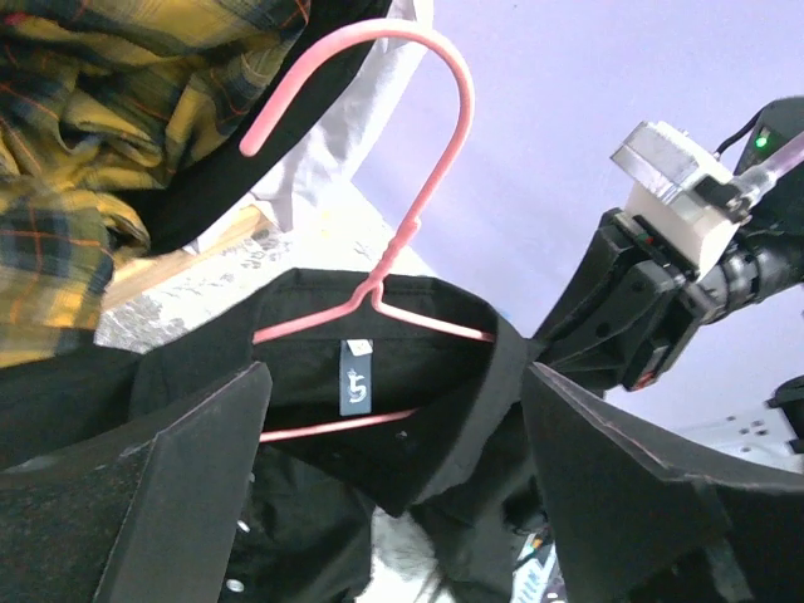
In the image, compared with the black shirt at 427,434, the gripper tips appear higher.
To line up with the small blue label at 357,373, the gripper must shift left.
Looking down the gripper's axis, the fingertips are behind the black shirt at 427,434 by 3.5 cm.
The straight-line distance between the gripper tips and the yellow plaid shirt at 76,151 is 40.9 cm.
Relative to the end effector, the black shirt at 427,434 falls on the right.
